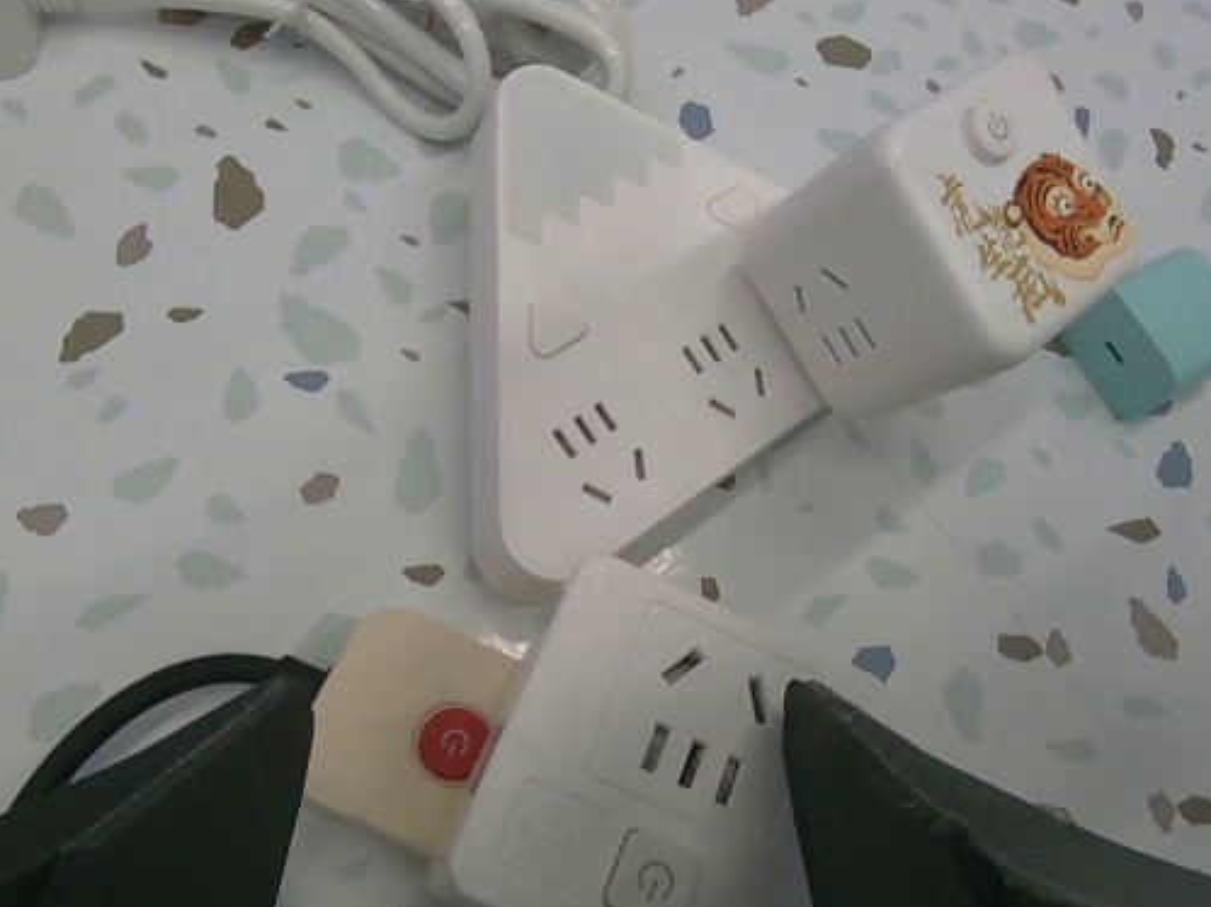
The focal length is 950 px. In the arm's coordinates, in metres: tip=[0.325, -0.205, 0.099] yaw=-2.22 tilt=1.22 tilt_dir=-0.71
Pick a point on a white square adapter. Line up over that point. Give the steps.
White square adapter: at (624, 833)
Where the gripper would land: (543, 699)
Gap right in the image ≈ 0.013 m
Gap up in the image ≈ -0.020 m
Image right, in the arm's axes = (cos(yaw), sin(yaw)) = (cos(-2.22), sin(-2.22)) = (-0.605, -0.797)
Image up, in the arm's axes = (-sin(yaw), cos(yaw)) = (0.797, -0.605)
Move = gap right × image right + gap up × image up = 0.013 × (-0.605, -0.797) + (-0.020) × (0.797, -0.605) = (-0.024, 0.002) m
Target = tip + move = (0.325, -0.205) + (-0.024, 0.002) = (0.301, -0.203) m
Distance to move = √((-0.024)² + 0.002²) = 0.024 m
Lined up already (within 0.02 m)? 0.024 ≥ 0.02, so no
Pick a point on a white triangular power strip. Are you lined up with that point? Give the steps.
White triangular power strip: at (637, 372)
Where the gripper would land: (543, 699)
Gap right in the image ≈ 0.028 m
Gap up in the image ≈ 0.093 m
Image right, in the arm's axes = (cos(yaw), sin(yaw)) = (cos(-2.22), sin(-2.22)) = (-0.605, -0.797)
Image up, in the arm's axes = (-sin(yaw), cos(yaw)) = (0.797, -0.605)
Move = gap right × image right + gap up × image up = 0.028 × (-0.605, -0.797) + 0.093 × (0.797, -0.605) = (0.057, -0.079) m
Target = tip + move = (0.325, -0.205) + (0.057, -0.079) = (0.382, -0.284) m
Distance to move = √(0.057² + (-0.079)²) = 0.097 m
Lined up (within 0.02 m)? 0.097 ≥ 0.02, so no
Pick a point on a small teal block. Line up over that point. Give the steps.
Small teal block: at (1175, 323)
Where the gripper would land: (543, 699)
Gap right in the image ≈ 0.201 m
Gap up in the image ≈ 0.136 m
Image right, in the arm's axes = (cos(yaw), sin(yaw)) = (cos(-2.22), sin(-2.22)) = (-0.605, -0.797)
Image up, in the arm's axes = (-sin(yaw), cos(yaw)) = (0.797, -0.605)
Move = gap right × image right + gap up × image up = 0.201 × (-0.605, -0.797) + 0.136 × (0.797, -0.605) = (-0.013, -0.242) m
Target = tip + move = (0.325, -0.205) + (-0.013, -0.242) = (0.312, -0.447) m
Distance to move = √((-0.013)² + (-0.242)²) = 0.242 m
Lined up already (within 0.02 m)? 0.242 ≥ 0.02, so no
